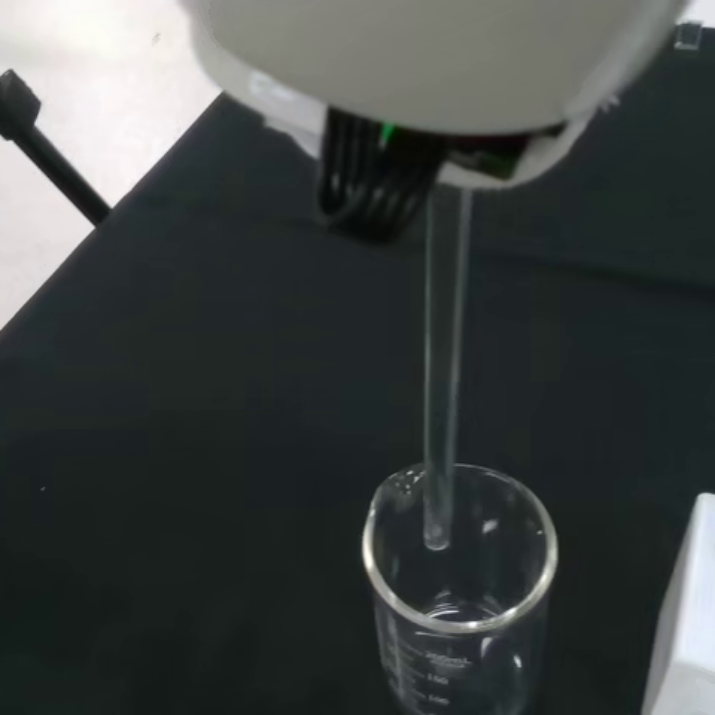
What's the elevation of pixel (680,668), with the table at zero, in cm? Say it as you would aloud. eight centimetres
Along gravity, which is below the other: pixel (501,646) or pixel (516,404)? pixel (516,404)
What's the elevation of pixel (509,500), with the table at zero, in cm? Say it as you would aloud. nine centimetres
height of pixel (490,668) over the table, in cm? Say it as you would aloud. six centimetres
